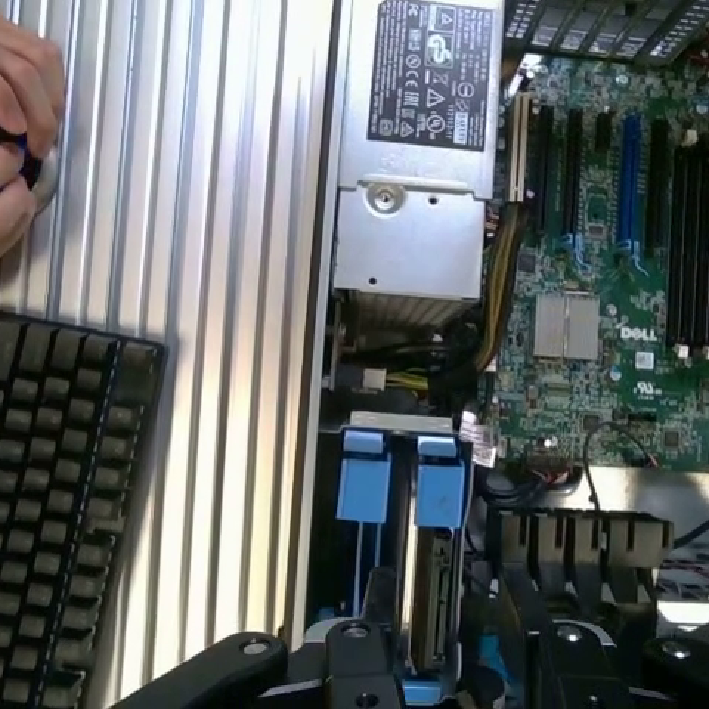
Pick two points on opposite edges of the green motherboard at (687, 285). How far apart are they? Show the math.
True size ≈ 28.6 cm
Edge pixels: (679, 470), (698, 66)
Size in the image = √((698 - 679)² + (470 - 66)²) = 404 px
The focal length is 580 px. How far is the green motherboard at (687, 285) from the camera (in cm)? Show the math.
Depth = focal length · true size / size in the image = 580 · 28.6 / 404 = 41.1 cm
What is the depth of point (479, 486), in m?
0.38
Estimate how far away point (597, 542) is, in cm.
31.6
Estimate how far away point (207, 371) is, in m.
0.40
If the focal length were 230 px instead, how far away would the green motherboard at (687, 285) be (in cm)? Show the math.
Depth = focal length · true size / size in the image = 230 · 28.6 / 404 = 16.3 cm
